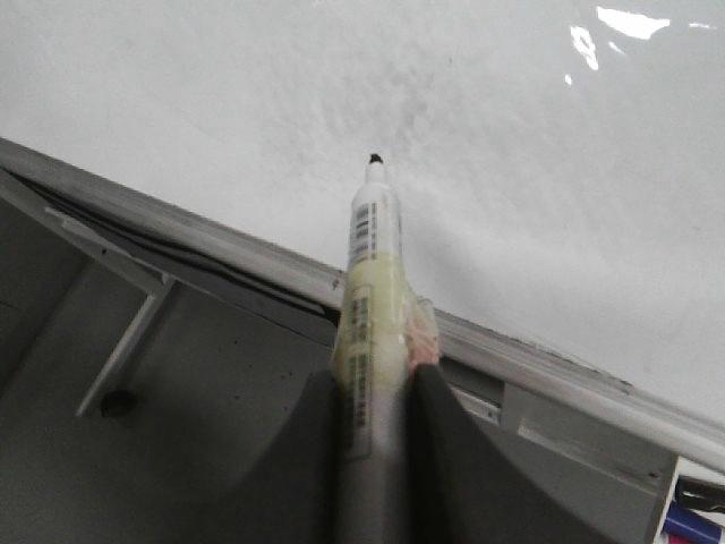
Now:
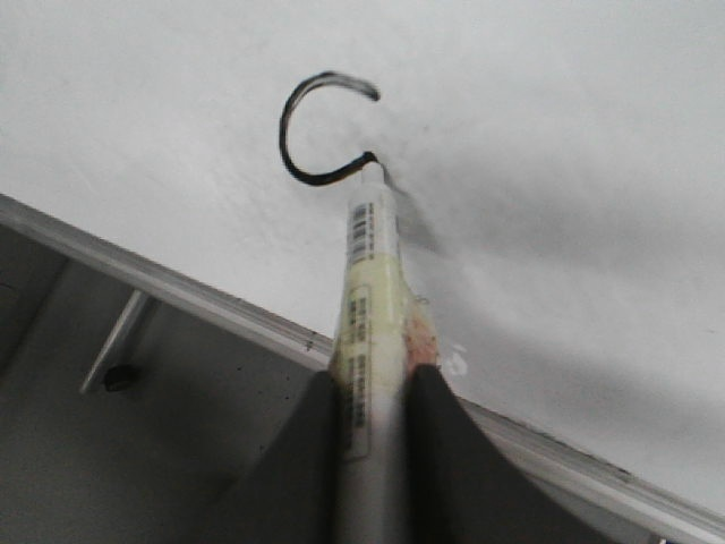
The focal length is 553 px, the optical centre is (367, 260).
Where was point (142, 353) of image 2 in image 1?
[140, 378]
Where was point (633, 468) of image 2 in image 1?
[634, 379]
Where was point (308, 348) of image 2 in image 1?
[334, 287]
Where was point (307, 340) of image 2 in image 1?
[334, 279]
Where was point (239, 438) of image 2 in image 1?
[234, 466]
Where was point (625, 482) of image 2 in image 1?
[627, 394]
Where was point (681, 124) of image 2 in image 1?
[665, 36]
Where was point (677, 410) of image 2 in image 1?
[671, 312]
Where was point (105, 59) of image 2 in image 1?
[169, 18]
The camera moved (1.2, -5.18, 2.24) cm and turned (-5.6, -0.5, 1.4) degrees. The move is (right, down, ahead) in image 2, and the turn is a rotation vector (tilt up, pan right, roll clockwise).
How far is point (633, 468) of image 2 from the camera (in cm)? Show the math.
In image 1: (634, 379)
Lens distortion: small
Corrected for the turn = (634, 379) rotated by (5.6, 0.5, -1.4) degrees = (638, 317)
Disparity in y = 317 - 468 = -151 px
Pixels from centre = 317 - 260 = 57 px
Depth = (focal length * move down - pixels from centre * move ahead) / disparity = (553 * (-5.18) - 57 * 2.24) / (-151) = (-2864.54 - 127.68) / (-151) = -2992.22 / (-151) = 19.8 cm
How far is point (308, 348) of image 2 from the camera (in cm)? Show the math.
In image 1: (334, 287)
Lens distortion: small
Corrected for the turn = (334, 287) rotated by (5.6, 0.5, -1.4) degrees = (339, 234)
Disparity in y = 234 - 348 = -114 px
Pixels from centre = 234 - 260 = -26 px
Depth = (focal length * move down - pixels from centre * move ahead) / disparity = (553 * (-5.18) - (-26) * 2.24) / (-114) = (-2864.54 - (-58.24)) / (-114) = -2806.3 / (-114) = 24.6 cm
